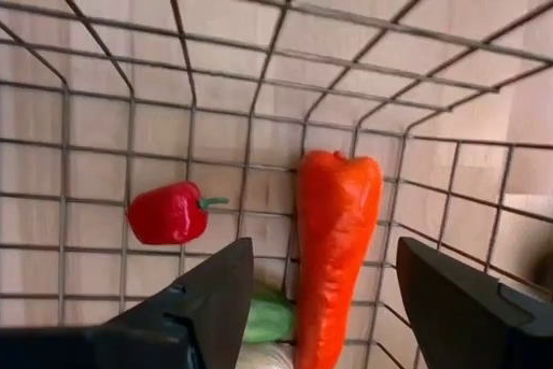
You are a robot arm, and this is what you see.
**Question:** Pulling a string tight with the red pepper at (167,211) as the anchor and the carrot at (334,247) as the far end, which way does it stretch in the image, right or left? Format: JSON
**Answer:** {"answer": "right"}

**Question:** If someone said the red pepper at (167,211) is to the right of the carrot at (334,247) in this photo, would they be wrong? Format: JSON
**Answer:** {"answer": "yes"}

